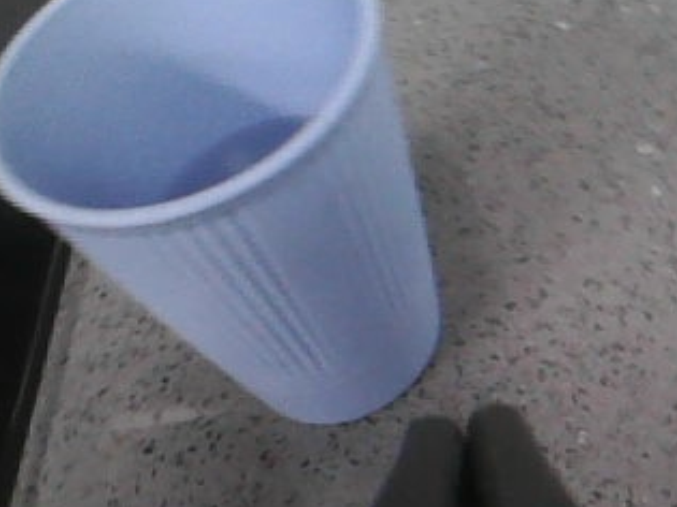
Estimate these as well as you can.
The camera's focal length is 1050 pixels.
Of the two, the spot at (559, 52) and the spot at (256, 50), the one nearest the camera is the spot at (256, 50).
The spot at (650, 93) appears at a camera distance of 31 centimetres.
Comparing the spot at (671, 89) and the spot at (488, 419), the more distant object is the spot at (671, 89).
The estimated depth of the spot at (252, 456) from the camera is 28 centimetres.
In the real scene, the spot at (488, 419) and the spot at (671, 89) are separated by 23 centimetres, point to point.
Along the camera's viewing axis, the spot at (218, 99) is 27 centimetres out.
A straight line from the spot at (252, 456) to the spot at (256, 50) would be 10 centimetres long.
